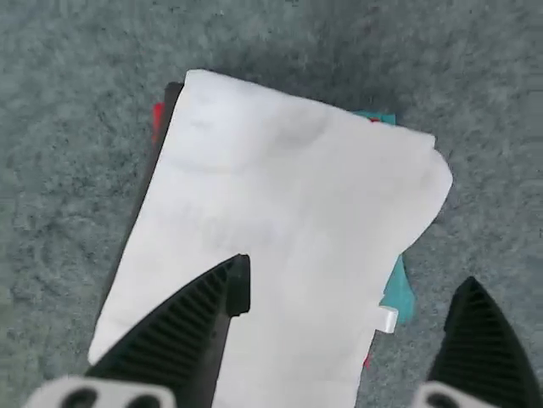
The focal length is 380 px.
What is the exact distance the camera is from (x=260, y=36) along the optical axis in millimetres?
291

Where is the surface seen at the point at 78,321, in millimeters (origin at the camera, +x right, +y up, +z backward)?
(-140, -81, -266)

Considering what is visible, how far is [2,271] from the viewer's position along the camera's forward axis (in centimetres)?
26.2

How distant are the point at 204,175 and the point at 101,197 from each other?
107 mm

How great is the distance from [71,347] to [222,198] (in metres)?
0.162

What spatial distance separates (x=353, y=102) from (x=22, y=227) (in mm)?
255

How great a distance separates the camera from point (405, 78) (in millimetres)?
302

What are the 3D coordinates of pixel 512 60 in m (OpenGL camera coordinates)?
(0.190, 0.117, -0.313)

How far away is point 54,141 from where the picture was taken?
27.0 centimetres

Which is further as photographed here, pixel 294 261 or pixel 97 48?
pixel 97 48

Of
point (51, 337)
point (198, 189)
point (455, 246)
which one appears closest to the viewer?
point (198, 189)

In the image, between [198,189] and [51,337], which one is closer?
[198,189]

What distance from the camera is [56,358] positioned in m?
0.263

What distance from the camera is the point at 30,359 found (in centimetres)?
26.1

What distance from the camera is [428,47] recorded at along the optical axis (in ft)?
1.003

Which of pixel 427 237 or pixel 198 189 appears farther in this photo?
pixel 427 237

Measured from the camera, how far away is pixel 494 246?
302mm

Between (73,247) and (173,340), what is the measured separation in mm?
214

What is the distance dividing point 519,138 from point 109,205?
0.320 metres

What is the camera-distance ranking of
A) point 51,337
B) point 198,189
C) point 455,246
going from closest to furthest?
point 198,189, point 51,337, point 455,246

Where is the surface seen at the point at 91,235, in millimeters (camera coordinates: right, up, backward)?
(-133, -21, -269)

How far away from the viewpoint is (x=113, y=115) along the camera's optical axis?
0.904 feet

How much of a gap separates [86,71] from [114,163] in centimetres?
6.9
